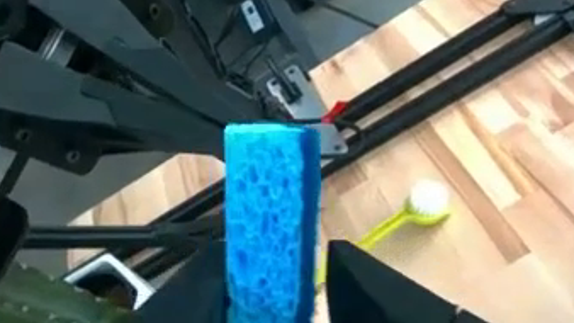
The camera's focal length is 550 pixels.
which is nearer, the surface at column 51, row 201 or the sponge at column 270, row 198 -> The sponge at column 270, row 198 is in front.
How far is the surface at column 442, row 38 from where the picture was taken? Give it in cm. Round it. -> 73 cm, roughly.
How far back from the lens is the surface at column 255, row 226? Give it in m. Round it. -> I'd say 0.09 m.
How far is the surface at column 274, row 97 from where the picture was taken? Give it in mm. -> 775 mm from the camera.
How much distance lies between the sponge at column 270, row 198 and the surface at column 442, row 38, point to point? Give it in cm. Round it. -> Somewhere around 69 cm.
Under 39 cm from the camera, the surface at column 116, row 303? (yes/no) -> no
